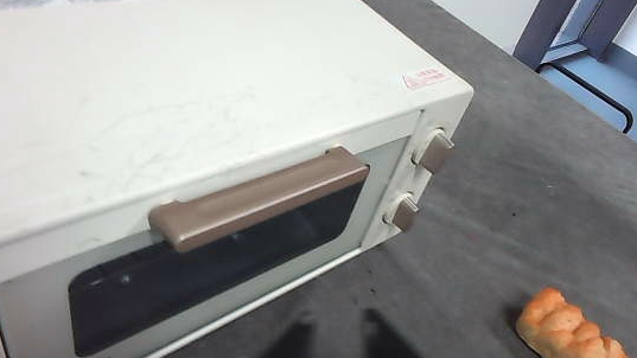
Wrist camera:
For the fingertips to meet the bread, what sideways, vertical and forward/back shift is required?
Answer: Right 21.3 cm, down 22.4 cm, forward 30.7 cm
